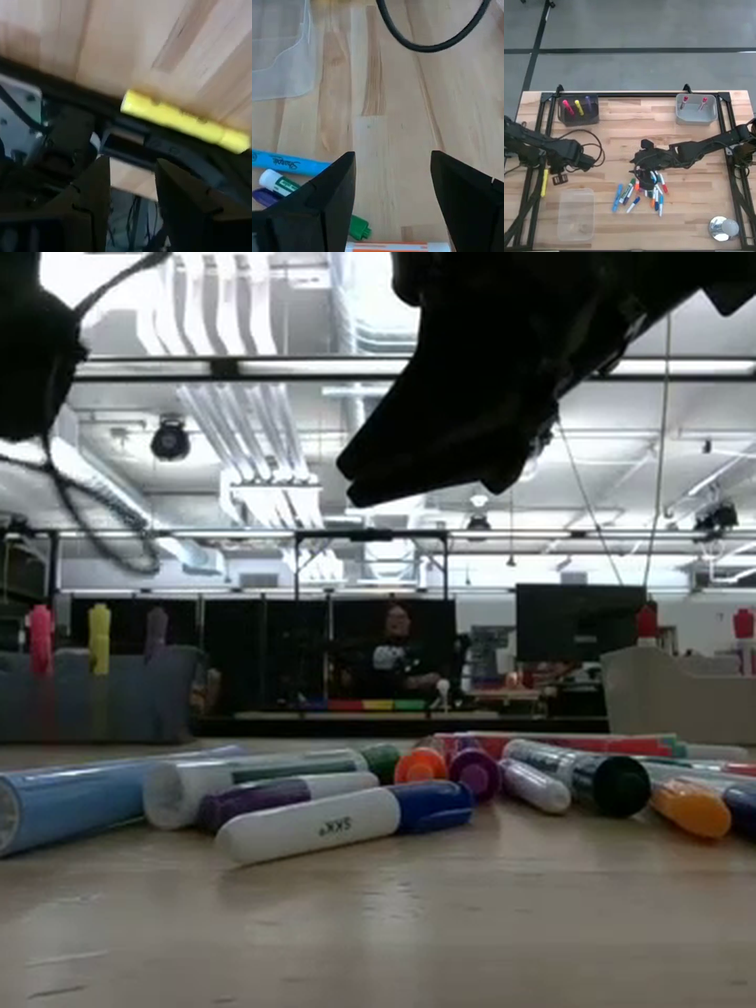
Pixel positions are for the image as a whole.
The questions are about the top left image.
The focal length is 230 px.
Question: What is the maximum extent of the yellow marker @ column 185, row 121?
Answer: It measures roughly 0.121 m.

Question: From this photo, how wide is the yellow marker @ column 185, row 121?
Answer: It measures about 0.018 m.

